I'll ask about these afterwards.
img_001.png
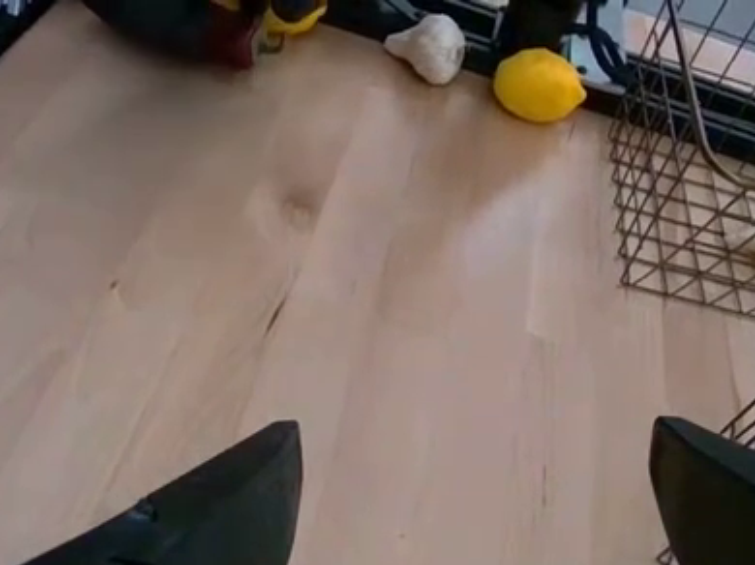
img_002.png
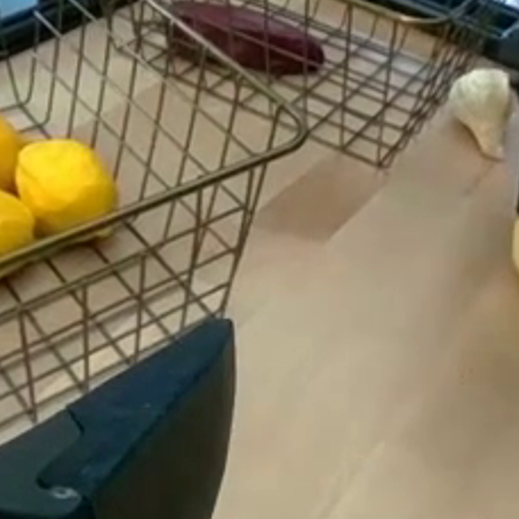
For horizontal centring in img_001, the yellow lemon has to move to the left.
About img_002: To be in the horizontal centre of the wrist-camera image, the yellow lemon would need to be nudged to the right.
